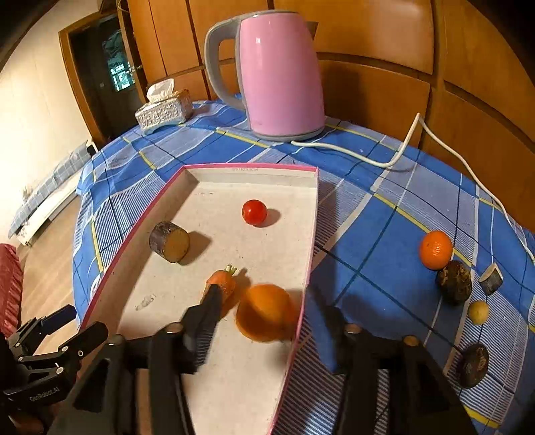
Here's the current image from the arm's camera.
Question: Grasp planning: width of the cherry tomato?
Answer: 26 mm.

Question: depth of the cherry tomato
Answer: 200 mm.

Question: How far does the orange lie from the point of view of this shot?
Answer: 120 mm.

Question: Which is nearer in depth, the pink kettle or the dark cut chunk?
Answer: The dark cut chunk.

